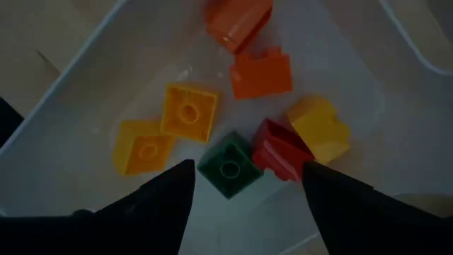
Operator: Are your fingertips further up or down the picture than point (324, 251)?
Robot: Up
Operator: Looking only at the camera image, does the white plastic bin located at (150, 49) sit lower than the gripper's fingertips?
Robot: No
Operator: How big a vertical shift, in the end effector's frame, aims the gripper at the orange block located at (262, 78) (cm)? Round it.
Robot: 4 up
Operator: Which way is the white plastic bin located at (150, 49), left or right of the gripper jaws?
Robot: left
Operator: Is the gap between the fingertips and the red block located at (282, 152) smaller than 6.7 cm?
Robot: Yes
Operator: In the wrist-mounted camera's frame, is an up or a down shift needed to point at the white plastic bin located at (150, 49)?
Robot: up
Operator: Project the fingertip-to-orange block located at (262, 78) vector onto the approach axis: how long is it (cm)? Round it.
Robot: 3
